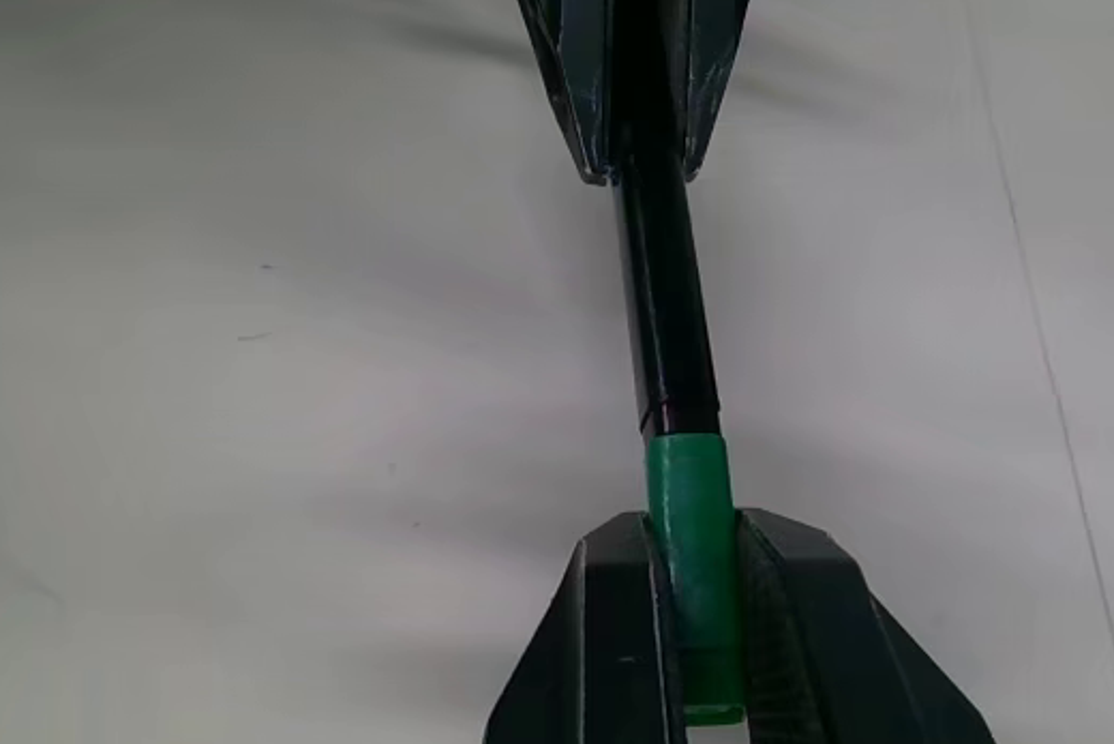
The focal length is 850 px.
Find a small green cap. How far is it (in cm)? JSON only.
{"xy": [688, 500], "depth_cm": 9.6}
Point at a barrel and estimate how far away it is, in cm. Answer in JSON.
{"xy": [667, 305], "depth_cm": 10.7}
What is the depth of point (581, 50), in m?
0.112
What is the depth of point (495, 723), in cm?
6.7
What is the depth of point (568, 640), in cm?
7.4
